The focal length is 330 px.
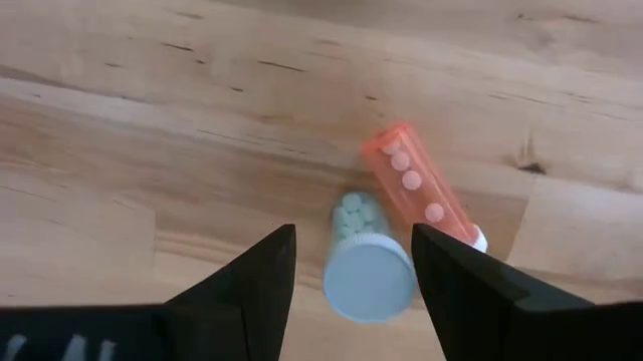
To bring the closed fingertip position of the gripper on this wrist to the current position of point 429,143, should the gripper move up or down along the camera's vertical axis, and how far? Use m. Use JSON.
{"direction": "up", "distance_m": 0.035}

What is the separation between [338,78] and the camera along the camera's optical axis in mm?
140

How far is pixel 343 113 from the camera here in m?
0.143

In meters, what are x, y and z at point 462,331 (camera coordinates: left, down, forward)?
(-0.031, 0.035, 0.074)

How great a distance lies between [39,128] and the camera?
0.151 m

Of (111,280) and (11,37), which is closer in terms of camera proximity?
(11,37)

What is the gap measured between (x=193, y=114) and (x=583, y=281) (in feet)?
0.656

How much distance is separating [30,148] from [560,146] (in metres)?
0.244

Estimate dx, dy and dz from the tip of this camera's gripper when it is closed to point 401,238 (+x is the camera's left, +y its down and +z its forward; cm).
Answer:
(-2.4, 0.9, 4.5)

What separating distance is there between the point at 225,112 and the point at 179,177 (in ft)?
0.128

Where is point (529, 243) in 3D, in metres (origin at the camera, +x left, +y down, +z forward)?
(-0.095, 0.030, 0.152)

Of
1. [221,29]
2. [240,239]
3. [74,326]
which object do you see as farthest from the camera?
[240,239]

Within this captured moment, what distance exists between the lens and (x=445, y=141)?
0.144 meters

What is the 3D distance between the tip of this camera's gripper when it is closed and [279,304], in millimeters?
38

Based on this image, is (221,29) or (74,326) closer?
(74,326)

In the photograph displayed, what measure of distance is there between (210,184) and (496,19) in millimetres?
143

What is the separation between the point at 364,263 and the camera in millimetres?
101

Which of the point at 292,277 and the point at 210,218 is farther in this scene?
the point at 210,218

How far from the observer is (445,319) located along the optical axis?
0.083 metres

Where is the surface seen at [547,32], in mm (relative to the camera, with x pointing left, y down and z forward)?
(-90, -61, 132)

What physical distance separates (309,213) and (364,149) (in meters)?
0.039

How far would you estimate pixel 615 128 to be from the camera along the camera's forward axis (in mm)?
139

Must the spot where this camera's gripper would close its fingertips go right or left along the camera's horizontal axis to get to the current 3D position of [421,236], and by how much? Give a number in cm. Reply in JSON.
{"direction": "right", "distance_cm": 1.7}

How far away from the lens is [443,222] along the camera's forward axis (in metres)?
0.148

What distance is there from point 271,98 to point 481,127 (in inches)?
3.65

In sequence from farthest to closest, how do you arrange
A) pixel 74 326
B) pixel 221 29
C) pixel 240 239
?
pixel 240 239 > pixel 221 29 > pixel 74 326

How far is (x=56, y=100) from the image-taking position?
148 mm
